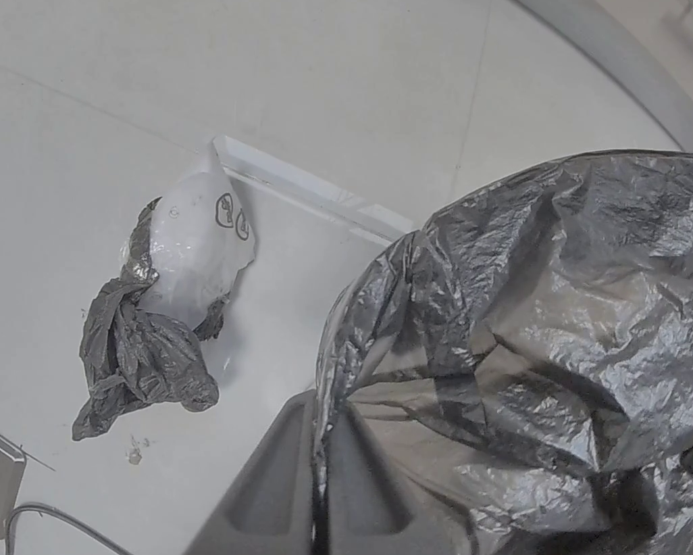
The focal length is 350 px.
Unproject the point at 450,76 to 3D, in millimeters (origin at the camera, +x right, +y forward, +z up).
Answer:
(128, 365, 233)

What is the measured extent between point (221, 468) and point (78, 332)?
0.165 m

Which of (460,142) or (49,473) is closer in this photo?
(49,473)

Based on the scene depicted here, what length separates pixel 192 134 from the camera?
10.94 inches

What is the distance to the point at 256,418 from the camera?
0.935ft

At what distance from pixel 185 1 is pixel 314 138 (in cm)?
21.6

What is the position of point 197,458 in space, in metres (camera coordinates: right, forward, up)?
(-0.121, 0.268, -0.157)

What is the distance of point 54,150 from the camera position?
23.7 centimetres

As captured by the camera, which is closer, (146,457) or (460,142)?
(146,457)

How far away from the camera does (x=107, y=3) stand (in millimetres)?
249

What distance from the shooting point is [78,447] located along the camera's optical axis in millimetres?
237

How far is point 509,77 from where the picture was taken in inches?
15.58

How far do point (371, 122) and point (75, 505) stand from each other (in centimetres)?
45.8

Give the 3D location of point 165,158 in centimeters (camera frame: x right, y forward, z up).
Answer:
(-15.9, 27.0, 10.1)

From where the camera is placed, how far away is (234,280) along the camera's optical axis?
0.261 meters

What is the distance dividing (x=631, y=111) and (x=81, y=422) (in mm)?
834

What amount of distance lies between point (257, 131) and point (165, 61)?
121mm

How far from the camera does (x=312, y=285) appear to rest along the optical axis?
0.305m

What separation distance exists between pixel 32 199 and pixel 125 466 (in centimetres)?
24.6

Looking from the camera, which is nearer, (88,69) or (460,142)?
(88,69)

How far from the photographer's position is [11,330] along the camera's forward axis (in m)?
0.223
